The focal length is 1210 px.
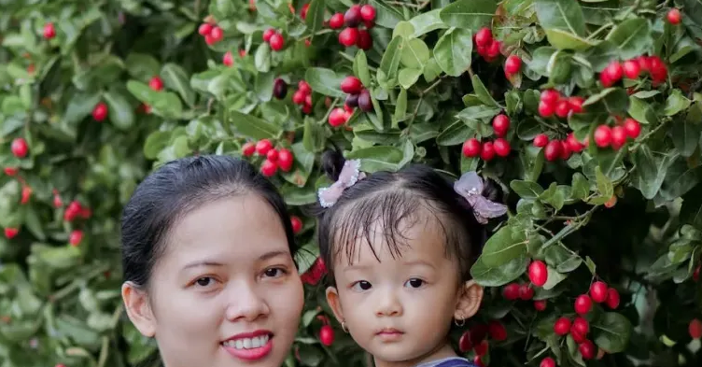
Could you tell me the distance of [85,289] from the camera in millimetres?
3239

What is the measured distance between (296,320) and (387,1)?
2.11 ft

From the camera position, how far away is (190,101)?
2.78 metres

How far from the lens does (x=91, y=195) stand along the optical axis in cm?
337

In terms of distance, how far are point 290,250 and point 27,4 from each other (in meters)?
1.64

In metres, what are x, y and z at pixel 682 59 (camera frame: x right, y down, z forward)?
(0.49, -0.18, 1.76)

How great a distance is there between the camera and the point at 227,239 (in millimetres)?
1882

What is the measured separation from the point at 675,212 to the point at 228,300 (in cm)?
127

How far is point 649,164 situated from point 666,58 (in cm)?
17

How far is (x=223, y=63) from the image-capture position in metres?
2.73

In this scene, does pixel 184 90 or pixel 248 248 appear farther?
pixel 184 90

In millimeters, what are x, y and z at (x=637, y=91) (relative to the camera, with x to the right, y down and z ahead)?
(406, -130, 1700)

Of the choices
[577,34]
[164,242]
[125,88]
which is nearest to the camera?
[577,34]

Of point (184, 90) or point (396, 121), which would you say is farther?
point (184, 90)

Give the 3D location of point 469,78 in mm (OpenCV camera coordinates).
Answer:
(214, -190, 2181)

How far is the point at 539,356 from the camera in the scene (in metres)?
2.25

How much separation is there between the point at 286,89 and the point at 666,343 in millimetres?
1176

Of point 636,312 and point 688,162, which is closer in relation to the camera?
point 688,162

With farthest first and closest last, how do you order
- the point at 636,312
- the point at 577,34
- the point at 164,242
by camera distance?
the point at 636,312, the point at 164,242, the point at 577,34

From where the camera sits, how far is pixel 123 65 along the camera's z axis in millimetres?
3118

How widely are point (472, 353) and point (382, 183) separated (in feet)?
1.40

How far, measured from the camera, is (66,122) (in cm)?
316

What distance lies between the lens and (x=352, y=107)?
2183 millimetres
